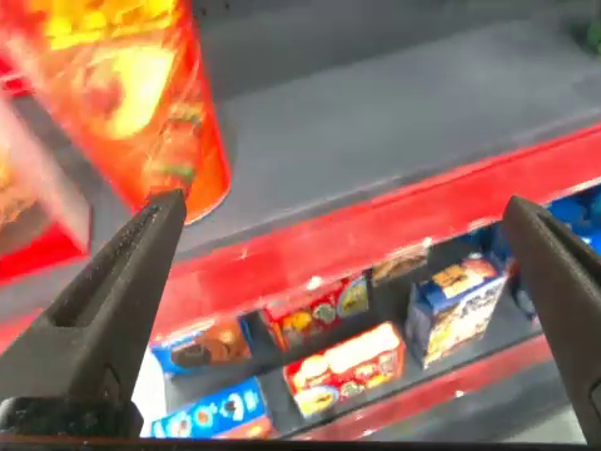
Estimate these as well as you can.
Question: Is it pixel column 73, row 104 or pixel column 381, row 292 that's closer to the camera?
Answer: pixel column 73, row 104

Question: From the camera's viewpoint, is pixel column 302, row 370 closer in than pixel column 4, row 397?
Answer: No

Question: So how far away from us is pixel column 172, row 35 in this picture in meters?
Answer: 0.177

